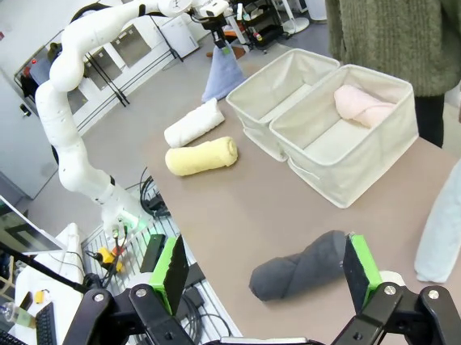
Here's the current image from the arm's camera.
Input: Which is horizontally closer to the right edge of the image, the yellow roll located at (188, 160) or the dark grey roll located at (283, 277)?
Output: the dark grey roll
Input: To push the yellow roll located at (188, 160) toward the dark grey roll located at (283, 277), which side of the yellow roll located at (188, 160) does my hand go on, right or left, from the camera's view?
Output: left
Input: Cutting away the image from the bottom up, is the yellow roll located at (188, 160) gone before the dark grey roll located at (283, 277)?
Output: no
